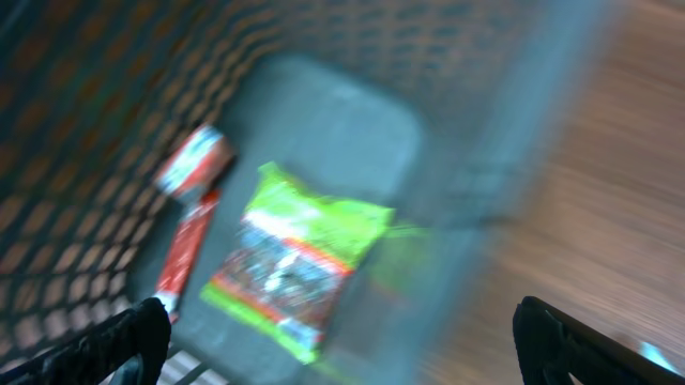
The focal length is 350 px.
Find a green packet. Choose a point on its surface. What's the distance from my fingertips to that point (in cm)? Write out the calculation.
Where the fingertips would meet: at (339, 316), depth ~ 9.5 cm
Green packet: at (307, 234), depth ~ 36.9 cm
Forward = object depth - fingertip depth = 36.9 - 9.5 = 27.4 cm
Right of the fingertips ~ -3.7 cm
Down from the fingertips ~ 1.0 cm
Total distance = sqrt(forward**2 + right**2 + down**2) = sqrt(27.4**2 + (-3.7)**2 + 1.0**2) = 27.7 cm
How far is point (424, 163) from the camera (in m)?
0.414
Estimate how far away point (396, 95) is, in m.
0.411
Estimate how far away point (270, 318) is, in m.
0.357
